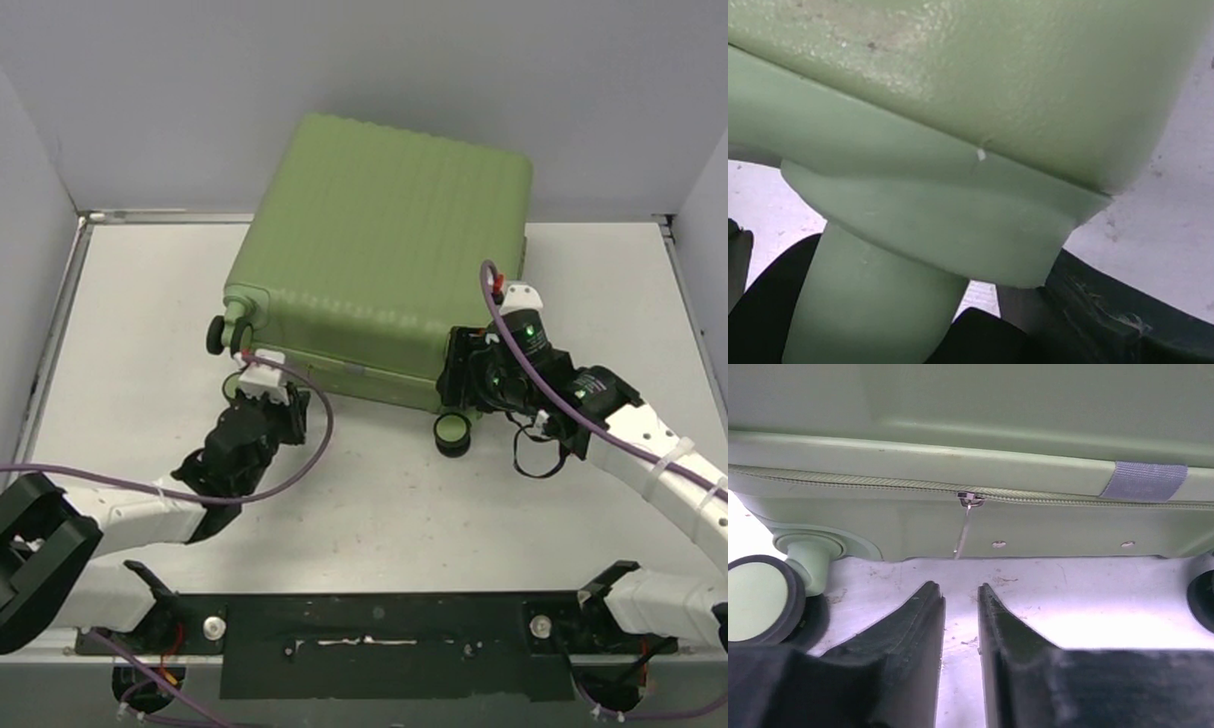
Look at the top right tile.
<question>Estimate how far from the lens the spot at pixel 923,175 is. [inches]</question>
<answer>2.8 in</answer>
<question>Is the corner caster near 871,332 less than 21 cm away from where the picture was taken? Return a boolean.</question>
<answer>True</answer>
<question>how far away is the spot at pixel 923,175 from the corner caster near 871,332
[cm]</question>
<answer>2.9 cm</answer>
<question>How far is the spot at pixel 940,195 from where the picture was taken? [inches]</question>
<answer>2.9 in</answer>
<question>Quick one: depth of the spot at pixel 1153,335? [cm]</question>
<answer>7.9 cm</answer>
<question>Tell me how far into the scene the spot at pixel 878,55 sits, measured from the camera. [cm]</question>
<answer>6.7 cm</answer>
